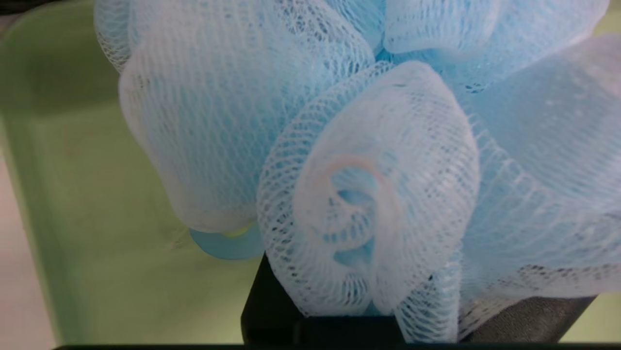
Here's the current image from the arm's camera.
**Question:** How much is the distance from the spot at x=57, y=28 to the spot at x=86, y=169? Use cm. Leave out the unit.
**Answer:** 6.1

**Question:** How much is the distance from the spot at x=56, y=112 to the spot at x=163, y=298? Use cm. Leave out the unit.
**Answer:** 9.8

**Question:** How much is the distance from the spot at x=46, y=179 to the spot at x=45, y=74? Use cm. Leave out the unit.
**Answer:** 4.6

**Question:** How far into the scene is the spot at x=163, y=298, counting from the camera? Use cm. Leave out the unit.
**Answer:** 14.7

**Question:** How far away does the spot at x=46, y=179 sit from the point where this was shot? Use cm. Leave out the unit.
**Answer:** 13.9

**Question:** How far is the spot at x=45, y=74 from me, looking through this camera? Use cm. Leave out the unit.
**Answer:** 13.6

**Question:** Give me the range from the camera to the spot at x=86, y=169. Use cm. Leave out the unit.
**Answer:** 14.2

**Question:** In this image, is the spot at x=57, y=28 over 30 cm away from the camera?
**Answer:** No

